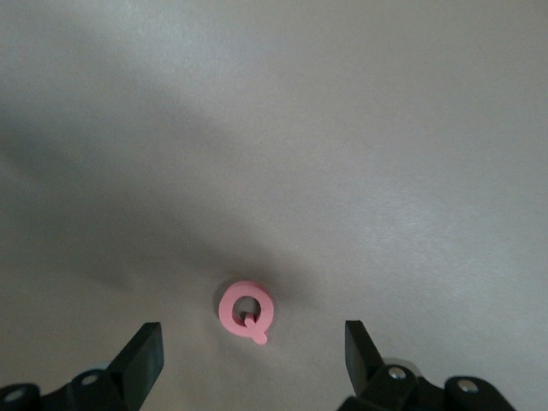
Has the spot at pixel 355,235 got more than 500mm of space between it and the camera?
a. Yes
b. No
b
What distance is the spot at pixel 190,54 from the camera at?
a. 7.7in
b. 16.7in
a
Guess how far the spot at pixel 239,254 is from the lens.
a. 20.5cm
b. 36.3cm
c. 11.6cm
a
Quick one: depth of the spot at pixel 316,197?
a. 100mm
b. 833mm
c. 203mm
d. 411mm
c
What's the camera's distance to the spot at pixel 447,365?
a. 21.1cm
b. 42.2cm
a
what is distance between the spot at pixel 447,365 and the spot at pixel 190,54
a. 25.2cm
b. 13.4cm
a
